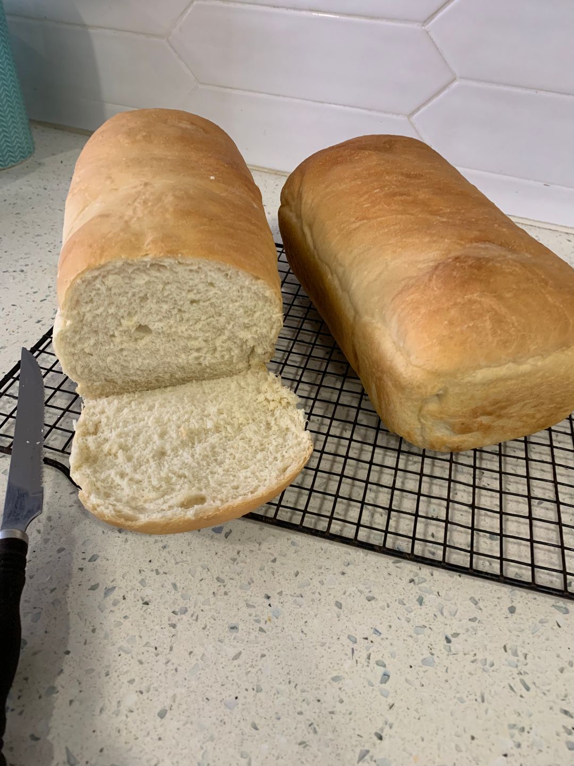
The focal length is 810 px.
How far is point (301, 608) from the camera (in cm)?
36.4
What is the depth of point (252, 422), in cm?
40.8
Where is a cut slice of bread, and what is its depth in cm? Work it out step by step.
Position in the image: (190, 452)
Opposite edges: (73, 475), (304, 427)
Apparent size = √((304 - 73)² + (475 - 427)²) = 236 px
Actual size ≈ 11.5 cm
Distance = focal length × actual size / apparent size = 810 × 11.5 / 236 = 39.5 cm
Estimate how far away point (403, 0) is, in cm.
53.1
